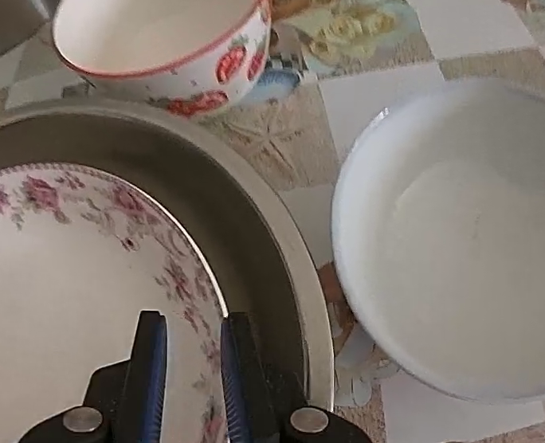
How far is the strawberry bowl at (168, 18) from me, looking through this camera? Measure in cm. 26.9 centimeters
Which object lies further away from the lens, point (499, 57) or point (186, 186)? point (499, 57)
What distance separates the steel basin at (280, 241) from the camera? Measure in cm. 15.5 centimeters
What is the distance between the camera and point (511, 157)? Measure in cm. 17.6 centimeters
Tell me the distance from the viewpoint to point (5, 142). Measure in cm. 19.7 centimeters
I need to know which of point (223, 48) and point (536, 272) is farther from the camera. point (223, 48)
